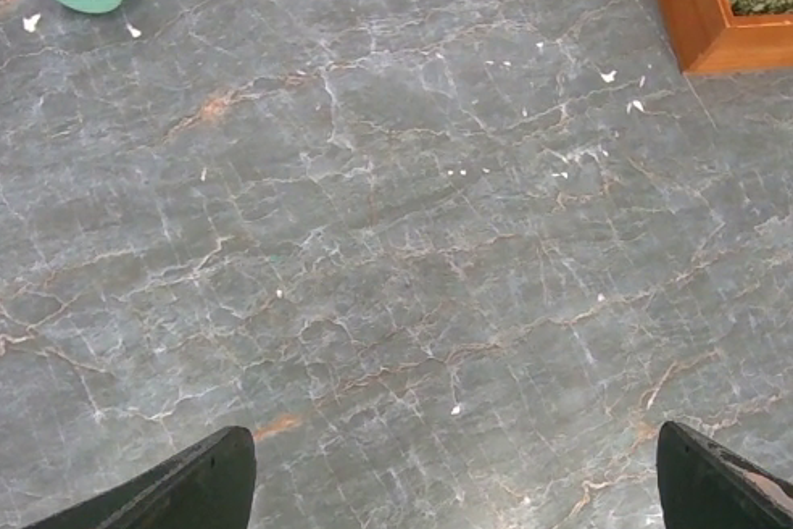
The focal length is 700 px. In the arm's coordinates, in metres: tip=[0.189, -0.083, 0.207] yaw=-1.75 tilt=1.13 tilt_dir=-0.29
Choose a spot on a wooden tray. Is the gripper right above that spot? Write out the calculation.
Wooden tray: at (724, 42)
Going straight down, the gripper lands at: (363, 483)
Error right in the image ≈ 0.202 m
Error up in the image ≈ 0.253 m
Image right, in the arm's axes = (cos(yaw), sin(yaw)) = (cos(-1.75), sin(-1.75)) = (-0.178, -0.984)
Image up, in the arm's axes = (-sin(yaw), cos(yaw)) = (0.984, -0.178)
Move = error right × image right + error up × image up = 0.202 × (-0.178, -0.984) + 0.253 × (0.984, -0.178) = (0.213, -0.244) m
New position = tip + move = (0.189, -0.083) + (0.213, -0.244) = (0.402, -0.327) m
Distance to move = √(0.213² + (-0.244)²) = 0.324 m
Lined up (within 0.02 m)? 0.324 ≥ 0.02, so no
